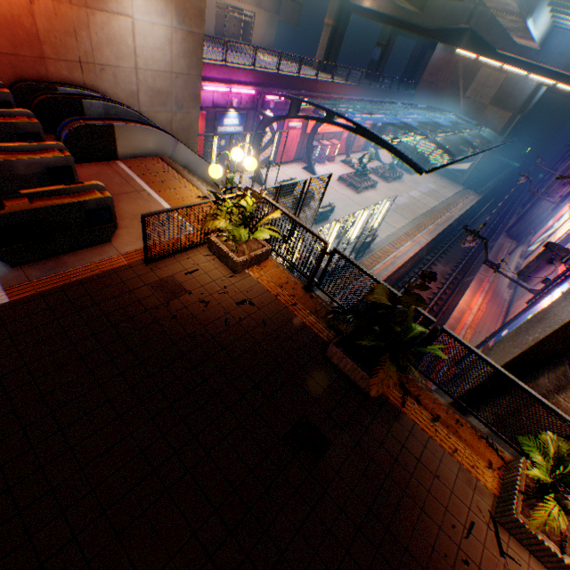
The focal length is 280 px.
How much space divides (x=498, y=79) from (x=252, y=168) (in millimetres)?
43060

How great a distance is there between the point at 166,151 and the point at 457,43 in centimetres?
3402

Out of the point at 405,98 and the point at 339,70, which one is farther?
the point at 339,70

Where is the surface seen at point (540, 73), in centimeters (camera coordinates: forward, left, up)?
(2523, -2259, 1873)

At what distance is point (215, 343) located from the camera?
505 cm

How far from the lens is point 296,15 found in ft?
138

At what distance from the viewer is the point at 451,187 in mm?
38062

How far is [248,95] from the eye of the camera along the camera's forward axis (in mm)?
20375

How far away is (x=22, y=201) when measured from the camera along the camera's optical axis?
4609 millimetres

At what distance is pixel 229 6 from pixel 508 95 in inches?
1383

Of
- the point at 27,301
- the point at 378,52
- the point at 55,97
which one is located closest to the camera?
the point at 27,301

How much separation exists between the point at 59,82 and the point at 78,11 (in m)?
2.24

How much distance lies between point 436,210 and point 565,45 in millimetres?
14930

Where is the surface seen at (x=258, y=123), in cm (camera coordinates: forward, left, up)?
(2250, 207, 1276)

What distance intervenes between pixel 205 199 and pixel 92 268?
8.35 ft

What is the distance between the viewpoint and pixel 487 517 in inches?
165

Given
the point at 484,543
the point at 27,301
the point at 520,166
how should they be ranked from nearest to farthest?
1. the point at 484,543
2. the point at 27,301
3. the point at 520,166

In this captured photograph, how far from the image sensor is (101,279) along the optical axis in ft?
17.6

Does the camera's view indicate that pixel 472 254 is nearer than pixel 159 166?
No

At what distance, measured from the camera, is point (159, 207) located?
24.3 feet

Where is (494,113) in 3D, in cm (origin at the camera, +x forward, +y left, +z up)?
(3462, -2548, 2083)

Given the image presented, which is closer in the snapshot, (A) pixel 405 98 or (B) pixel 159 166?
(B) pixel 159 166

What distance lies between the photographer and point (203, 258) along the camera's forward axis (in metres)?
6.50
